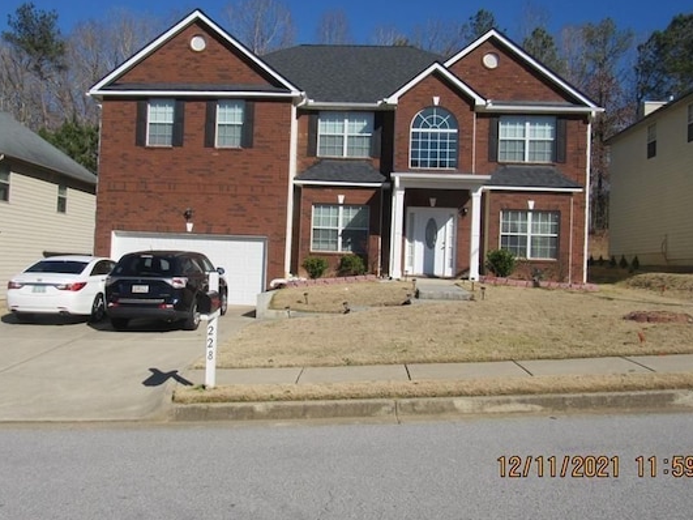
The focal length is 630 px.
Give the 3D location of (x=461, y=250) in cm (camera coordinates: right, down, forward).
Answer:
(361, -31, 1996)

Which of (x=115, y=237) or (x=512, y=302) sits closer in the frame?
(x=512, y=302)

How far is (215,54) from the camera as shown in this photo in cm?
1969

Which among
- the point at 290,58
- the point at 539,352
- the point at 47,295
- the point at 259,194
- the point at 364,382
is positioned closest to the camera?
the point at 364,382

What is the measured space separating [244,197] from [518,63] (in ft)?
33.4

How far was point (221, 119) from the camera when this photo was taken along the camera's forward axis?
1946 cm

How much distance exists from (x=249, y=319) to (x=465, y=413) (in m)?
8.59

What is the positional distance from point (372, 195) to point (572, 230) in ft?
21.1

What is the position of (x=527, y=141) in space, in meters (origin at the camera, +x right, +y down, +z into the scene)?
(5.94, -3.87, 20.81)

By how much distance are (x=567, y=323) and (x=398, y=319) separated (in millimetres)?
3027

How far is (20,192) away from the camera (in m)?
22.1

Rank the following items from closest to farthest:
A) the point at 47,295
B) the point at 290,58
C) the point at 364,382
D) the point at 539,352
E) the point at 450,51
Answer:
the point at 364,382
the point at 539,352
the point at 47,295
the point at 290,58
the point at 450,51

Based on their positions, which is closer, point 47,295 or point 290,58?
point 47,295

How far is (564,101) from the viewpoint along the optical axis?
68.3 ft

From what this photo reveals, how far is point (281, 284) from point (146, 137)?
650 centimetres

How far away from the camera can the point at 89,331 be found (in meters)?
13.0

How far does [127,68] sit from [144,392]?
1450 centimetres

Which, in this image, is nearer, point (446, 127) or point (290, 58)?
point (446, 127)

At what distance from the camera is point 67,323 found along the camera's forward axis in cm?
1406

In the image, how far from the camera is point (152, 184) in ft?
63.8

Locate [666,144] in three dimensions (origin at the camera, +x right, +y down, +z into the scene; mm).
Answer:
(12583, -4549, 25102)

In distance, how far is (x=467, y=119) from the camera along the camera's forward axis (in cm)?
1979

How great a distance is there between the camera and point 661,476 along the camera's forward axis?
5117 millimetres
